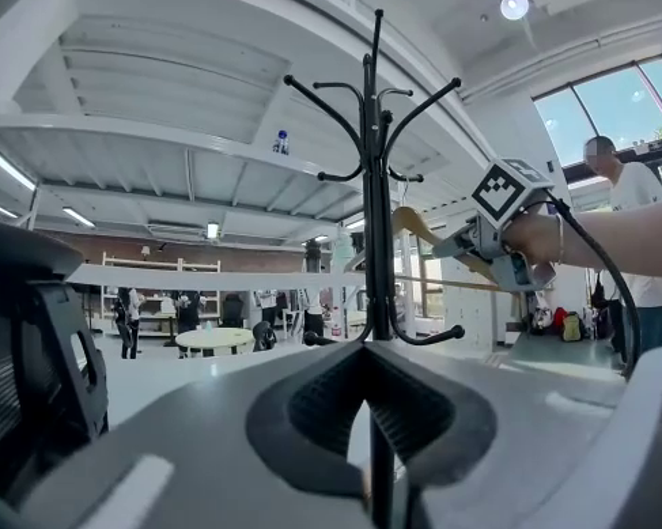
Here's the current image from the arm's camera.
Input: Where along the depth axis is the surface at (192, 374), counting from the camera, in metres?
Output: roughly 0.78 metres
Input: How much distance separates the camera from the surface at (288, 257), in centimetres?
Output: roughly 483 centimetres
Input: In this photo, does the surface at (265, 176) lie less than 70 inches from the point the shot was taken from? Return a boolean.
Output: true
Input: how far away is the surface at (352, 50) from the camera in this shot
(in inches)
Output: roughly 31 inches
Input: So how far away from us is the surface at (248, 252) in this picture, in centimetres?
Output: roughly 449 centimetres
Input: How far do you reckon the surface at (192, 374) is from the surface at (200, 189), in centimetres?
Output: roughly 83 centimetres
